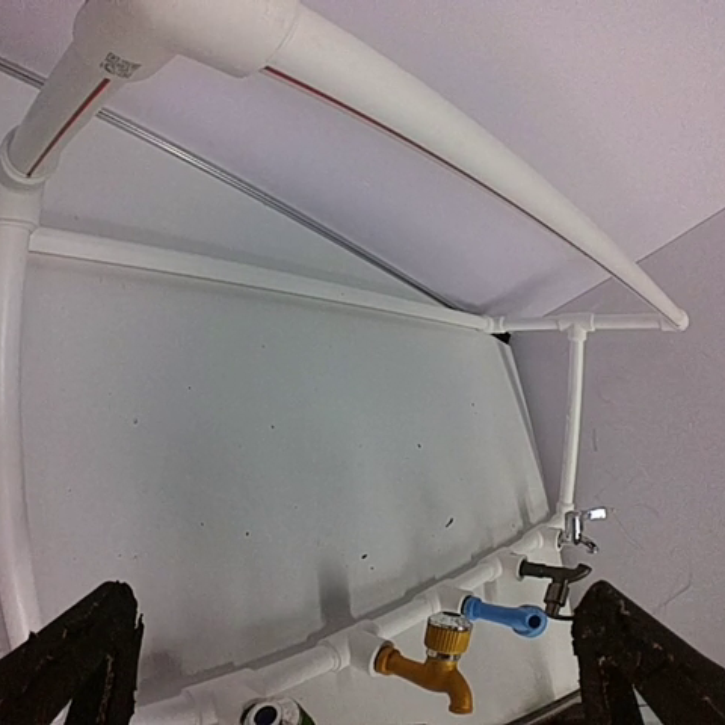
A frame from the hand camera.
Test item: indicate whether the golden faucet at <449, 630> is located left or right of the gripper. Right.
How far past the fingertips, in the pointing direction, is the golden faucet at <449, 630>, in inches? 6.9 inches.
